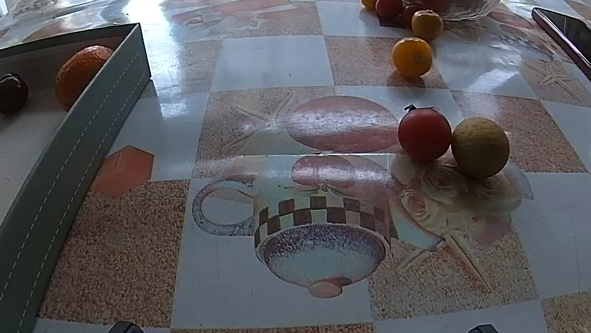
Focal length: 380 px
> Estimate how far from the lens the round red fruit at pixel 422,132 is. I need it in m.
Roughly 0.150 meters from the viewpoint.
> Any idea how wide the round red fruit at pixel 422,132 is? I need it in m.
roughly 0.023 meters
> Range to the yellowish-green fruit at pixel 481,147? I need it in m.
It's roughly 0.144 meters from the lens.
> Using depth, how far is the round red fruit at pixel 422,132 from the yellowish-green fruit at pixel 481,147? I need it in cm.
I get 2.5 centimeters.
